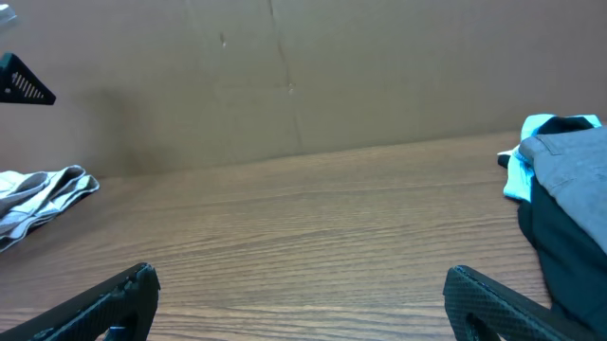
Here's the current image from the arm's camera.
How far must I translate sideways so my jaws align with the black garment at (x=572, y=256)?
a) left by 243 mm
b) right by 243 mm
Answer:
b) right by 243 mm
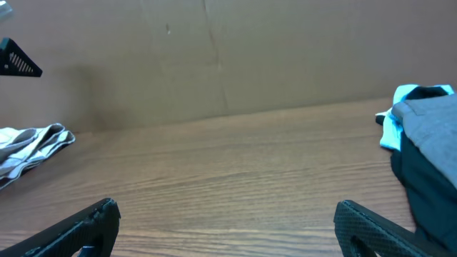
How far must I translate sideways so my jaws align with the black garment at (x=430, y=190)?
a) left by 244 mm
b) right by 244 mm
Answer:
b) right by 244 mm
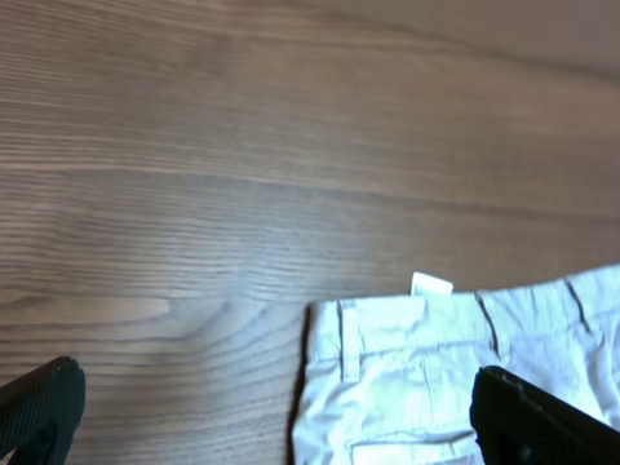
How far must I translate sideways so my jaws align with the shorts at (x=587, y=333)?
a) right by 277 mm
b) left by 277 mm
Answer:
a) right by 277 mm
